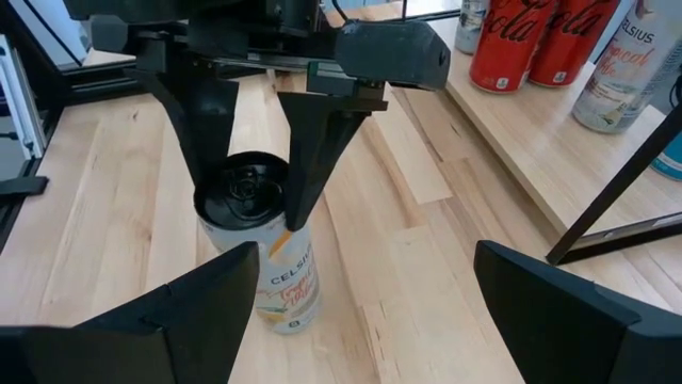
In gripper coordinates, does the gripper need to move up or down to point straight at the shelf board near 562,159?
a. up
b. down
b.
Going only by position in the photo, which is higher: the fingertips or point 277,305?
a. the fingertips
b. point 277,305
a.
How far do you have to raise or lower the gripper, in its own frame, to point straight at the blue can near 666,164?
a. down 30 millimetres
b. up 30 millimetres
a.
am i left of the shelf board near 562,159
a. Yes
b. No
a.
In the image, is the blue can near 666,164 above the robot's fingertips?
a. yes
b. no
a.
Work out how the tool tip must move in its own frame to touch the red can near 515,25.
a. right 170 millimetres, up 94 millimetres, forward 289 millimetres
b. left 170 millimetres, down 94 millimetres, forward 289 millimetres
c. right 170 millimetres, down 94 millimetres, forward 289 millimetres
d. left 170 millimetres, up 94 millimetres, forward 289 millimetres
a.
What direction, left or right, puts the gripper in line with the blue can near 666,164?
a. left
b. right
b.
